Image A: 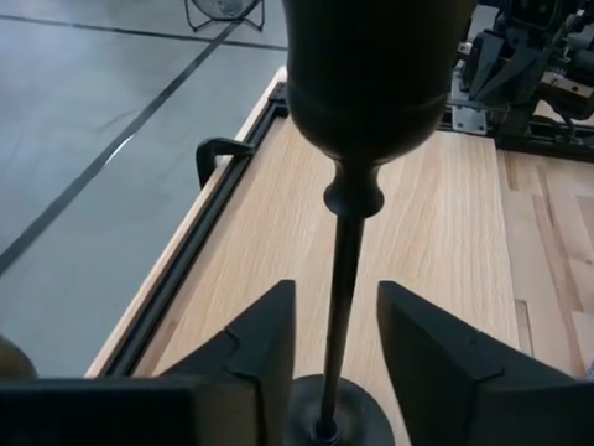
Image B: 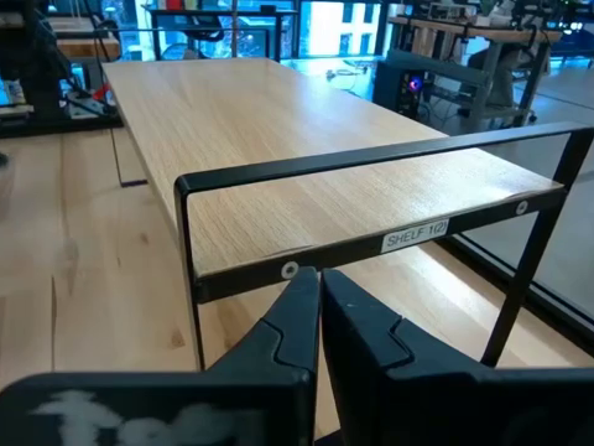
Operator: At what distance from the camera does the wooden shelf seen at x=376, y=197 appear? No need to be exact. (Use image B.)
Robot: approximately 21 centimetres
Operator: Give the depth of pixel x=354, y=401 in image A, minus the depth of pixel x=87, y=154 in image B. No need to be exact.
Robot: -37 centimetres
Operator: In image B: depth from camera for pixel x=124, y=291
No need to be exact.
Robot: approximately 34 centimetres
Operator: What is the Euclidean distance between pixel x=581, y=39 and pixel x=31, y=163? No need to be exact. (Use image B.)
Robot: approximately 447 centimetres
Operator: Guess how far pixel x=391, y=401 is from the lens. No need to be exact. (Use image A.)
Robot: approximately 23 centimetres
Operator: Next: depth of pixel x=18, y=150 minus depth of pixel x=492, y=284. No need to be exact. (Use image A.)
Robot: approximately 183 centimetres
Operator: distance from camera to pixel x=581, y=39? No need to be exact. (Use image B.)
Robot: approximately 359 centimetres
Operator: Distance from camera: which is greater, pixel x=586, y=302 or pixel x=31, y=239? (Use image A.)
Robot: pixel x=31, y=239
